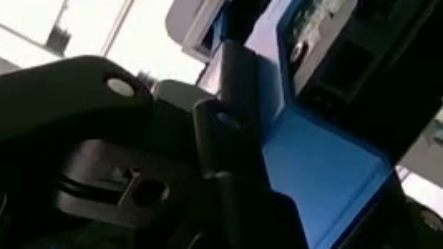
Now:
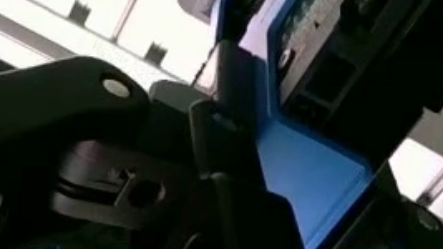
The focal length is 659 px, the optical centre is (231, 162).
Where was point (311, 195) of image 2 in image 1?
out of view
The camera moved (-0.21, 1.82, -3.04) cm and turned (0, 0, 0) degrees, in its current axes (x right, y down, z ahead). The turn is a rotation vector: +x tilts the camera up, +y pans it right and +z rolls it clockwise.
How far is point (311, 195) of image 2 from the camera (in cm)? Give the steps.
Match in image 1: out of view, so can't triangulate
Depth by eye ≈ 12.9 cm
